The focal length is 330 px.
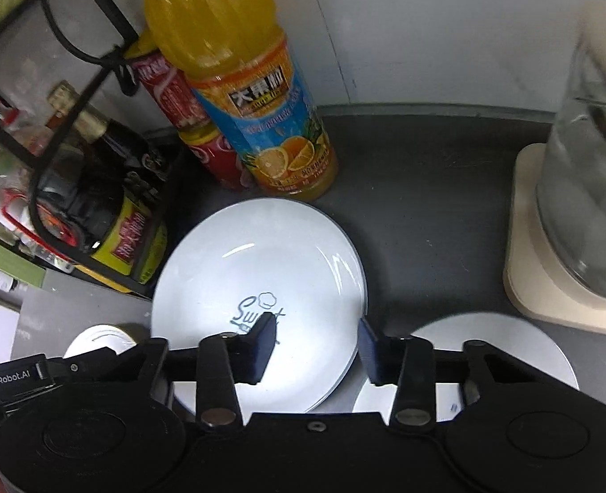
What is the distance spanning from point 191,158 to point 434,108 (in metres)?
0.277

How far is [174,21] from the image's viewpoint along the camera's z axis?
0.159 metres

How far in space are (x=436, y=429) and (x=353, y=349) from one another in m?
0.183

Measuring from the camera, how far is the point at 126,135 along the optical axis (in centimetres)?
30.2

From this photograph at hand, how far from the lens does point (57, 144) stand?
193 mm

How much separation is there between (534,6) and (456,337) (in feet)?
0.900

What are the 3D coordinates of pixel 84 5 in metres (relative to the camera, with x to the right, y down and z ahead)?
(-0.220, -0.235, 0.203)

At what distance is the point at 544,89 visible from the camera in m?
0.225

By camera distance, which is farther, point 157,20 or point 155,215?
point 155,215

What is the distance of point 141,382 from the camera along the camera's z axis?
0.214ft

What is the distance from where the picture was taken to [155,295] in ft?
0.987

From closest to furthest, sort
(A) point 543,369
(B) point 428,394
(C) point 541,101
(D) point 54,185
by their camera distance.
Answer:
(B) point 428,394 → (A) point 543,369 → (D) point 54,185 → (C) point 541,101

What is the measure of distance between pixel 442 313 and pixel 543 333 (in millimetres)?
89

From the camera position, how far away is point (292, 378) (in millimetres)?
258

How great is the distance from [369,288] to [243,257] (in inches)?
4.95

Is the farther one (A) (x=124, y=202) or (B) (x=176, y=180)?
(B) (x=176, y=180)

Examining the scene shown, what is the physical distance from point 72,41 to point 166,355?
1.241 feet

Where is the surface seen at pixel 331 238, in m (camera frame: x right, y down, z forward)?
(0.024, -0.007, 0.276)

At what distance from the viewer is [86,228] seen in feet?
0.815

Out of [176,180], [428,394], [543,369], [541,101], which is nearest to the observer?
[428,394]

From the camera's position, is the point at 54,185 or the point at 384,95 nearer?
the point at 54,185

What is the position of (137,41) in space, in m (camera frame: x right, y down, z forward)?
(-0.152, -0.183, 0.227)

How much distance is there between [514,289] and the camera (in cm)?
22.0
